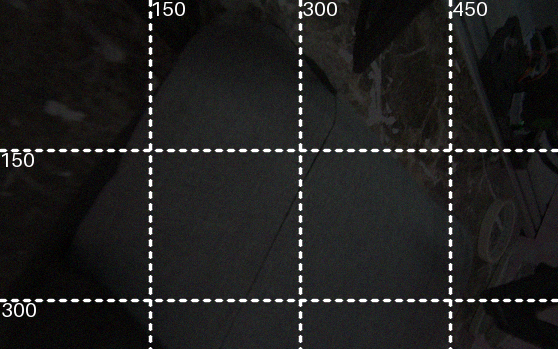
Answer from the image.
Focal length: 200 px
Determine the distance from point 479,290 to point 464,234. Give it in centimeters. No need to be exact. Approx. 21 centimetres.
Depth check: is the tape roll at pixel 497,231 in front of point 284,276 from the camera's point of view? No.
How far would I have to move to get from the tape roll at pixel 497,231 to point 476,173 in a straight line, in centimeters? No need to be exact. Approx. 13 centimetres.
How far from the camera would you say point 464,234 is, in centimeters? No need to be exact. Approx. 20 centimetres.
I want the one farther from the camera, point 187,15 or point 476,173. Point 476,173.
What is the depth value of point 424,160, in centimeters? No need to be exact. Approx. 20 centimetres.
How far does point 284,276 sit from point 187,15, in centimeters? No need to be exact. Approx. 12 centimetres.
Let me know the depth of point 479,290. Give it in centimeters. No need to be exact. Approx. 31 centimetres.
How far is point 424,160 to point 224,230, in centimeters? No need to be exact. Approx. 21 centimetres.
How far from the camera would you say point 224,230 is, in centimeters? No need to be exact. Approx. 9 centimetres.
